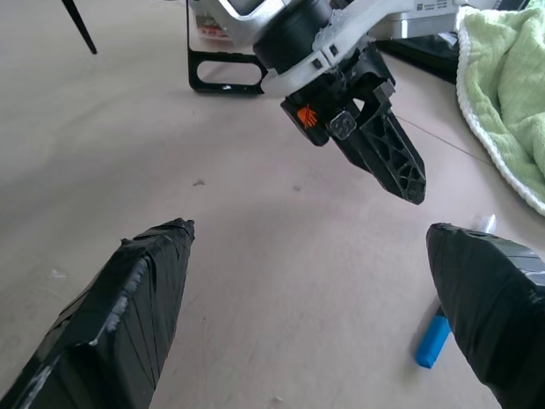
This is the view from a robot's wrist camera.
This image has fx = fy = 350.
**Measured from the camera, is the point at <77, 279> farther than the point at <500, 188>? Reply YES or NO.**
NO

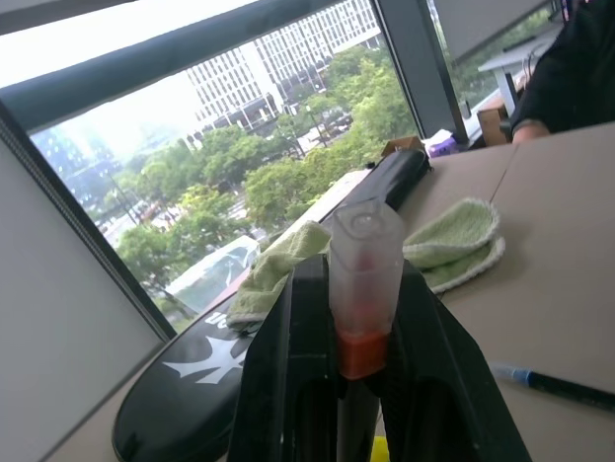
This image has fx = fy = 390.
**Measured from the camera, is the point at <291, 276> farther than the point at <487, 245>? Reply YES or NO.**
NO

